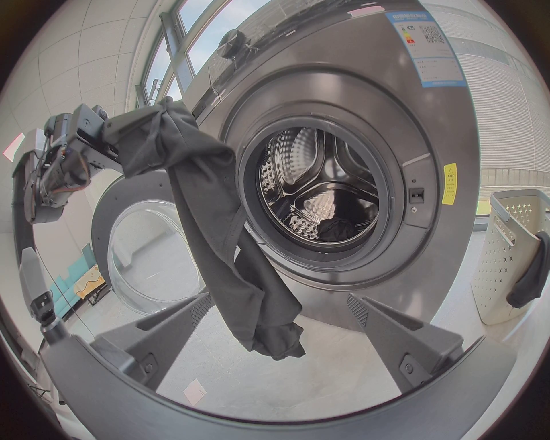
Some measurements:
Operator: how much farther is the surface at [305, 167] compared to the surface at [318, 252]
a) 162 mm b) 239 mm
Robot: a)
Operator: How far off is the surface at [361, 283] from whoever took this picture?
a) 287 mm b) 132 mm c) 61 mm
Robot: a)
Operator: What's the z-distance of the drum at [312, 184] from the camera?
a) 1027 mm b) 555 mm
Robot: b)
